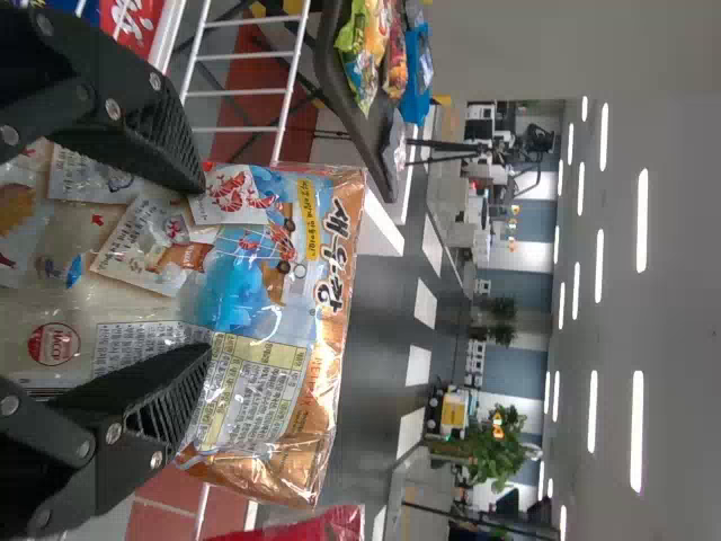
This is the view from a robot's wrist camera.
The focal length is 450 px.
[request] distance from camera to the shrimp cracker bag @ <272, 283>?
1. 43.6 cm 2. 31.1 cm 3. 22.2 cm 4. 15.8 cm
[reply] 4. 15.8 cm
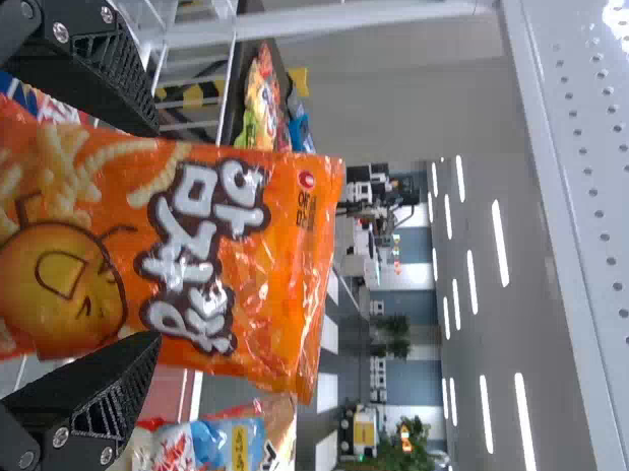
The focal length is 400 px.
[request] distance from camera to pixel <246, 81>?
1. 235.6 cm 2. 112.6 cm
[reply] 2. 112.6 cm
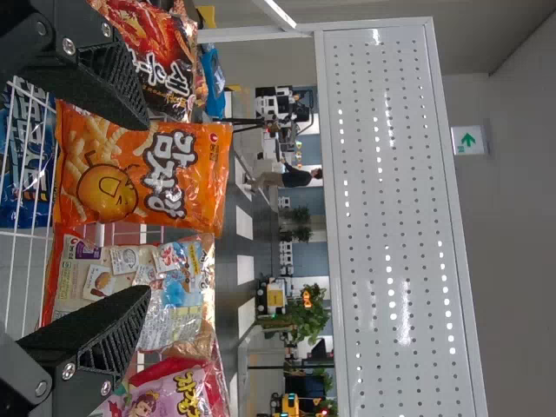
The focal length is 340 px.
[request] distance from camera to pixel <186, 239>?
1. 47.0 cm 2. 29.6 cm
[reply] 1. 47.0 cm
